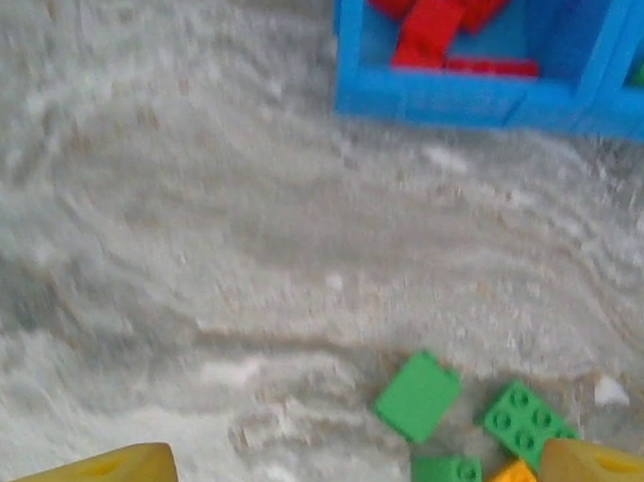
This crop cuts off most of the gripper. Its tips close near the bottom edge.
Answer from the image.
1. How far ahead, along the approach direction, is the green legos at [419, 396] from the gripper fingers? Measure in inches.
6in.
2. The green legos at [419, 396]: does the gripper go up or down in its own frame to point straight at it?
Down.
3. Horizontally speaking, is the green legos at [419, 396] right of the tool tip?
Yes.
